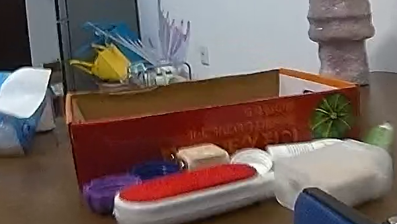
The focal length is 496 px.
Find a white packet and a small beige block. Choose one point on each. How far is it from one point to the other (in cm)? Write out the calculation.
White packet: pixel (337, 172), depth ≈ 36.3 cm
Small beige block: pixel (201, 157), depth ≈ 46.1 cm
Difference in the image plane ≈ 9.7 cm
Depth difference = 46.1 - 36.3 = 9.8 cm
Straight-line distance = √(difference in the image plane² + depth difference²) = √(9.7² + 9.8²) = 13.8 cm
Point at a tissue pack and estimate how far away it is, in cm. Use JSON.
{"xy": [3, 116], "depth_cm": 63.1}
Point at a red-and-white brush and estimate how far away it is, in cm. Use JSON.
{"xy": [188, 197], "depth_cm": 38.1}
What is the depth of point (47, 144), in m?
0.698
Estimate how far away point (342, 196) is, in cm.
35.6
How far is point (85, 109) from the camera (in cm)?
70.1
